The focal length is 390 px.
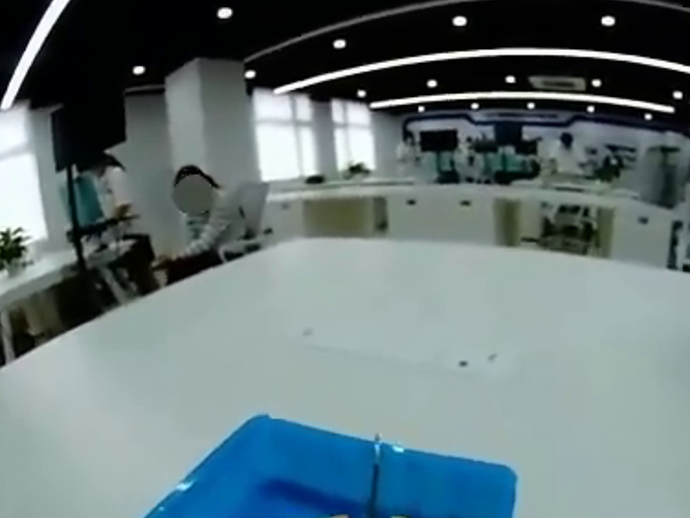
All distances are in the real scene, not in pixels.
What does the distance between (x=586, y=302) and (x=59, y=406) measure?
728 mm

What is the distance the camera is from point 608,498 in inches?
6.79

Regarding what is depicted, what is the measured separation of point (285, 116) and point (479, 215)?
166.18 inches

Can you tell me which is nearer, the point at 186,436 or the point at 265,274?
the point at 186,436

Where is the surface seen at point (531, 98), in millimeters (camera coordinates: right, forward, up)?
(2668, 4966, 2512)

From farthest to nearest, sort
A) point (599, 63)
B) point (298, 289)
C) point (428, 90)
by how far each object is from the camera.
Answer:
point (428, 90), point (599, 63), point (298, 289)

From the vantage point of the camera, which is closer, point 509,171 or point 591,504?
point 591,504

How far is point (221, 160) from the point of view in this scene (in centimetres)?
408.6

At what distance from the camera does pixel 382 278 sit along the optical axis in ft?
2.246

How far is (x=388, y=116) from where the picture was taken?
5944mm

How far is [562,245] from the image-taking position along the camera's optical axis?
389.3 cm

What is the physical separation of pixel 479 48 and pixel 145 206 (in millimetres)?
4426

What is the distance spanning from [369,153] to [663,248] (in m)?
4.793

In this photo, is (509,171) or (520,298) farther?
(509,171)

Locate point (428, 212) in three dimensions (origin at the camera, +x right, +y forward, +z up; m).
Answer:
(0.563, 2.609, 0.329)

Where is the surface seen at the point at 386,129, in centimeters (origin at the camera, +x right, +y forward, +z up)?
(63.0, 598.0, 209.6)

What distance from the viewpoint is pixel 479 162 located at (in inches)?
200.35

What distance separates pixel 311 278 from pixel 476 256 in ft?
1.140

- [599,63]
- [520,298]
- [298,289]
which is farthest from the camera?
[599,63]

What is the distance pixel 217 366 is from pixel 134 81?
4907 millimetres

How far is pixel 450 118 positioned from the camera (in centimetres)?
559.1

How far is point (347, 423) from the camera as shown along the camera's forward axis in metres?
0.296

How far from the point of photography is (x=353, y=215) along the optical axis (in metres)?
3.785
